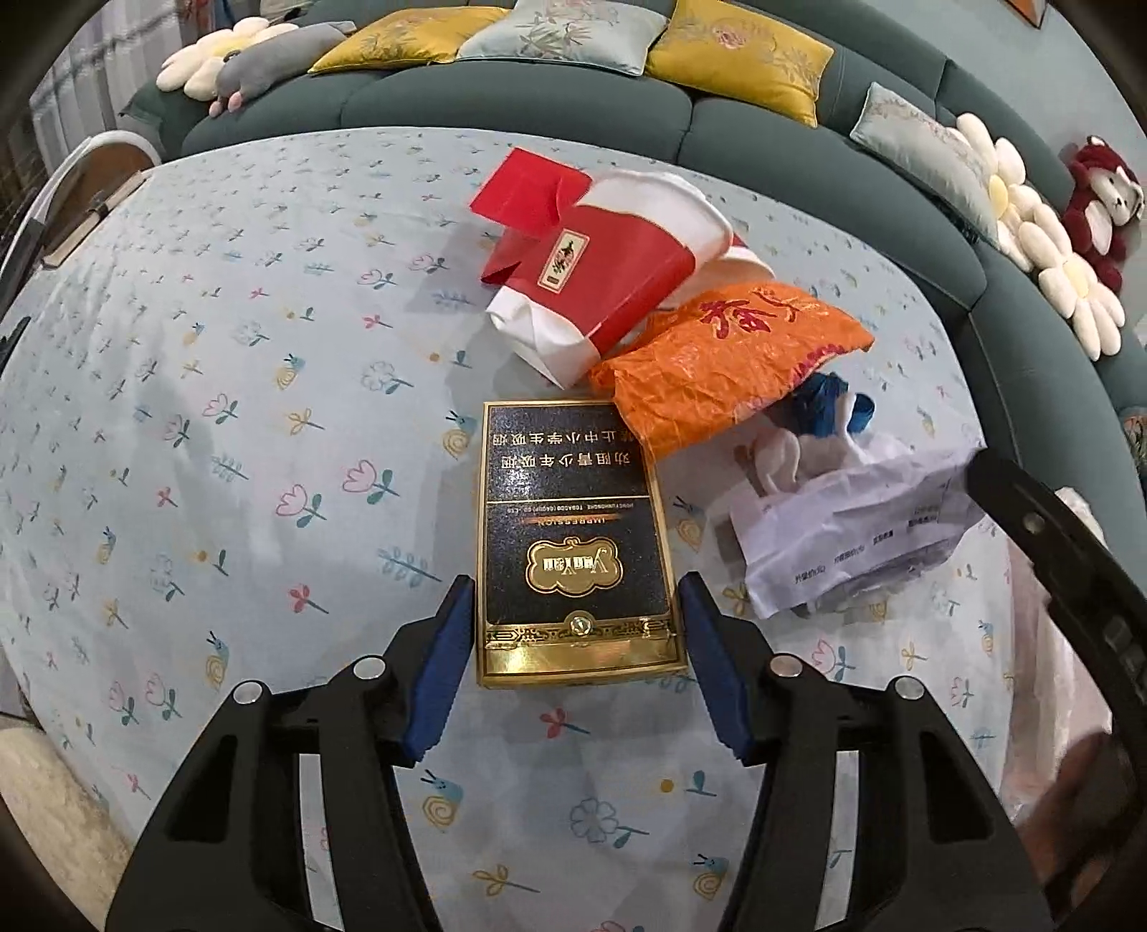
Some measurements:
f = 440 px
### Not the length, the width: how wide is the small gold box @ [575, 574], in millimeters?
53 millimeters.

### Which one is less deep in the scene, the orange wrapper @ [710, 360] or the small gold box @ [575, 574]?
The small gold box.

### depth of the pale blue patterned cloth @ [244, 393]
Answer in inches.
6.6 inches.

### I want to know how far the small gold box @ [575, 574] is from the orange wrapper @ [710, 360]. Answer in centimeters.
8.1 centimeters.

